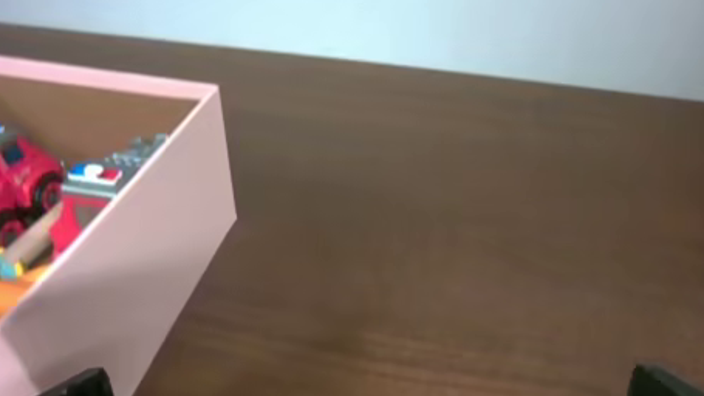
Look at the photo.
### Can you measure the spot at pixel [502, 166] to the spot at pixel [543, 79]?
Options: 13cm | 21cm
21cm

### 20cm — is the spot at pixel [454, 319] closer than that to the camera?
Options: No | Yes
No

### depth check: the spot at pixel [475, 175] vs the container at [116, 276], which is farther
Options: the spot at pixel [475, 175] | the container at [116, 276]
the spot at pixel [475, 175]

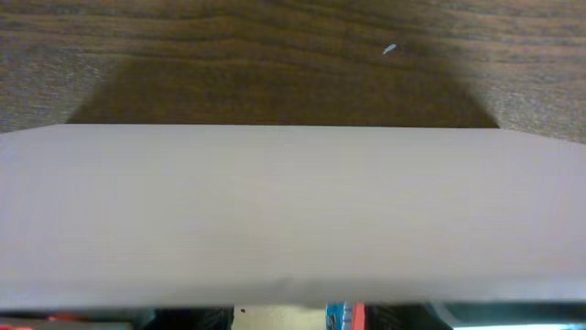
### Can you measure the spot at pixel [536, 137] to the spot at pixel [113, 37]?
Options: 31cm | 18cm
18cm

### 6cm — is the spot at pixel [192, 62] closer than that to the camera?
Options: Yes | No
No

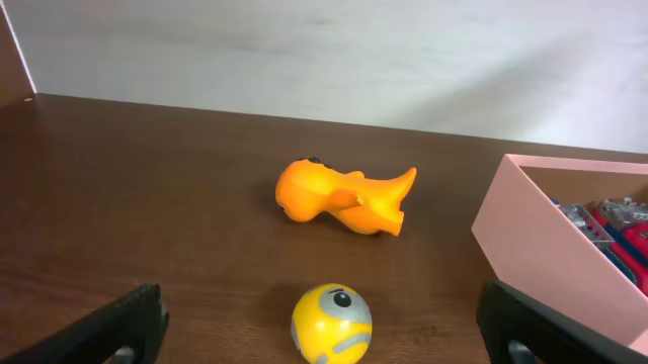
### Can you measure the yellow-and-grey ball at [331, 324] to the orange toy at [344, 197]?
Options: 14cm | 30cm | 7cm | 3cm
14cm

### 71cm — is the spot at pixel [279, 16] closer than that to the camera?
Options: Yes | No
Yes

